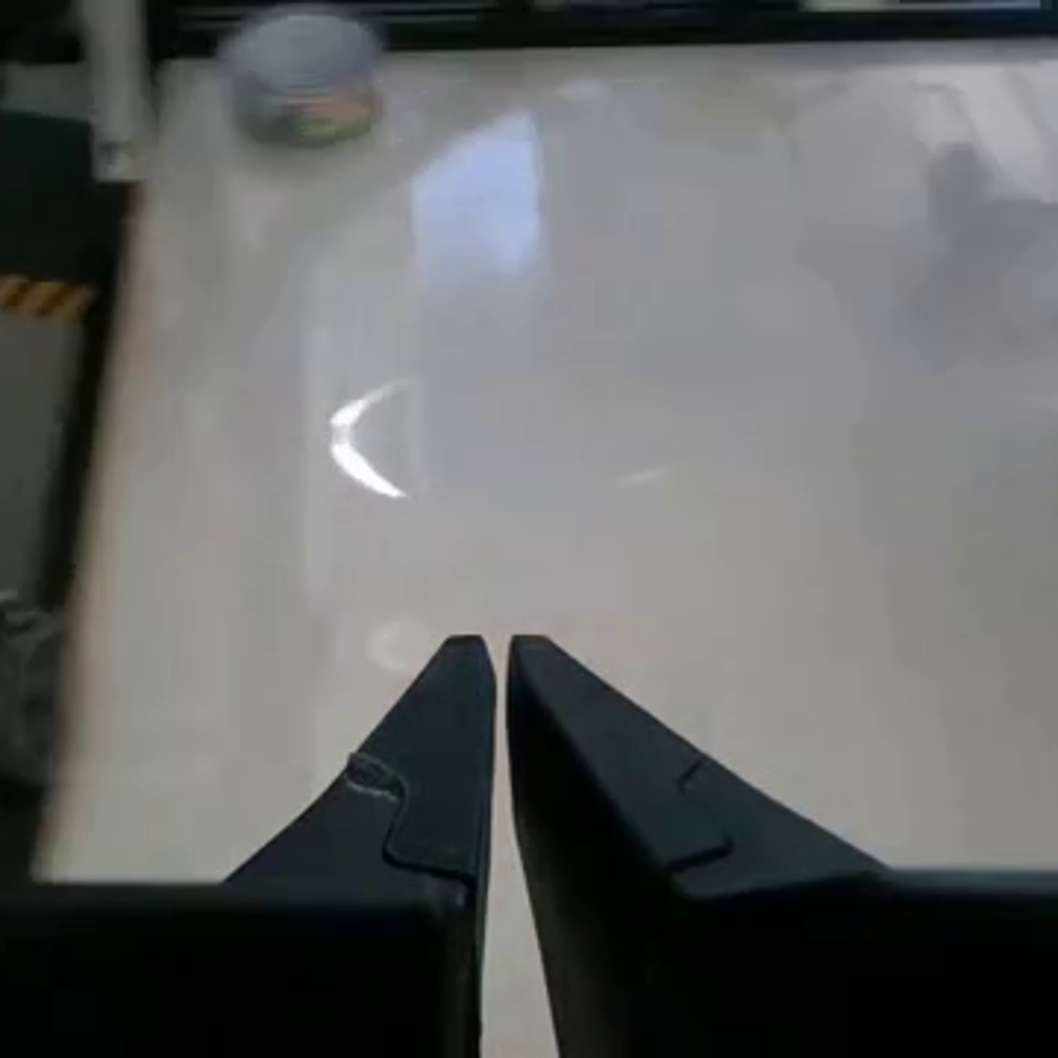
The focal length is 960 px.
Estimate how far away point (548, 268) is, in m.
0.493
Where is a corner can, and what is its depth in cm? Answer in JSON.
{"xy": [304, 69], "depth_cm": 52.6}
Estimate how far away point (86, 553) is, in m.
0.401
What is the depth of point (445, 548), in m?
0.405
